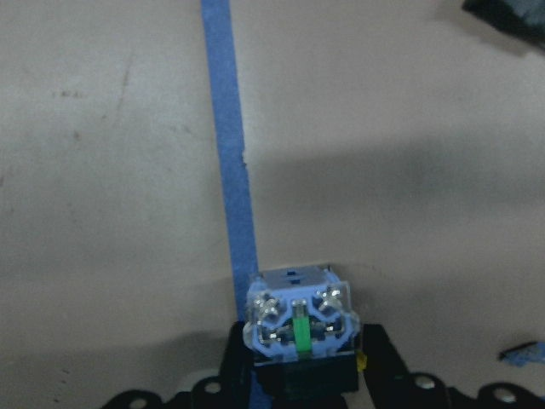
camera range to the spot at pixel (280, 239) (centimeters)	15
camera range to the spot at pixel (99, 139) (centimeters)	14
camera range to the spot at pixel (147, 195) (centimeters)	15
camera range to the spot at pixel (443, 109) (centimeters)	15
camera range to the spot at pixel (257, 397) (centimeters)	16
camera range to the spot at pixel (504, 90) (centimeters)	15
